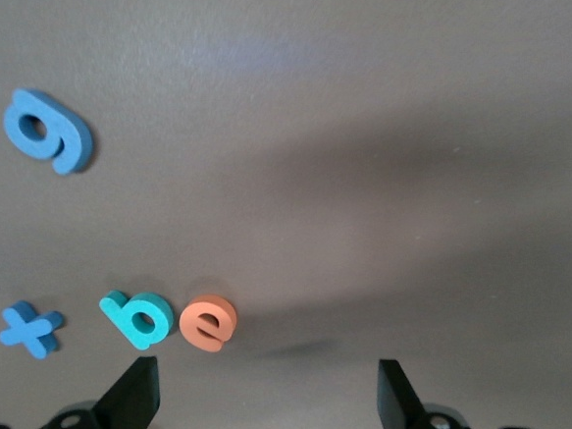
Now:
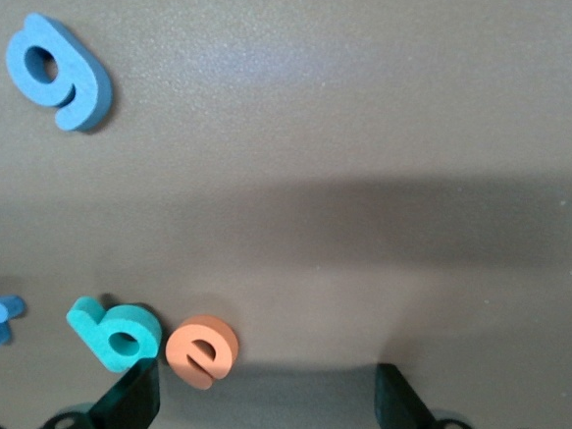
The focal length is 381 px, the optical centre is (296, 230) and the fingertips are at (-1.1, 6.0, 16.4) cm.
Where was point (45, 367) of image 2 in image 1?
[90, 361]
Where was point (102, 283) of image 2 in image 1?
[118, 284]
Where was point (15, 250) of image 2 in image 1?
[45, 275]
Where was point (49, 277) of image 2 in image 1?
[77, 290]
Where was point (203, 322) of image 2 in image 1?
[204, 300]
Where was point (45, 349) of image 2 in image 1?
[87, 347]
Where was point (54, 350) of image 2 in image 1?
[94, 346]
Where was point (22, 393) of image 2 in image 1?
[76, 386]
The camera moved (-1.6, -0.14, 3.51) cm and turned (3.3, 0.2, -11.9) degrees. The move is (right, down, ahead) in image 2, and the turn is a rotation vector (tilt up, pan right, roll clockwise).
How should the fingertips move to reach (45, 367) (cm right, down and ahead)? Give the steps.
Match in image 1: (90, 361)
Lens distortion: small
With the camera's turn undone = (90, 361) rotated by (-3.3, -0.2, 11.9) degrees = (59, 339)
Parallax in y = 339 - 367 = -28 px
Pixels from centre = 339 - 230 = 109 px
Depth = (focal length * move down - pixels from centre * move ahead) / parallax = (381 * (-0.14) - 109 * 3.51) / (-28) = (-53.34 - 382.59) / (-28) = -435.93 / (-28) = 15.6 cm
Right of the camera ≈ -10.4 cm
Down from the camera ≈ 5.7 cm
Offset = (right, down, depth) - fingertips = (-10.4, 5.7, 15.6) - (-1.1, 6.0, 16.4) = (-9.3, -0.3, -0.8) cm
Between the fingers? no
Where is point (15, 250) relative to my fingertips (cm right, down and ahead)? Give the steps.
Match in image 1: (45, 275)
Lens distortion: small
With the camera's turn undone = (45, 275) rotated by (-3.3, -0.2, 11.9) degrees = (36, 244)
Parallax in x = 36 - 15 = 21 px
Pixels from centre = 36 - 296 = -260 px
Depth = (focal length * move right - pixels from centre * move ahead) / parallax = (381 * (-1.6) - (-260) * 3.51) / 21 = (-609.6 - (-912.6)) / 21 = 303 / 21 = 14.4 cm
Right of the camera ≈ -10.8 cm
Down from the camera ≈ 0.8 cm
Offset = (right, down, depth) - fingertips = (-10.8, 0.8, 14.4) - (-1.1, 6.0, 16.4) = (-9.7, -5.2, -2.0) cm
Between the fingers? no
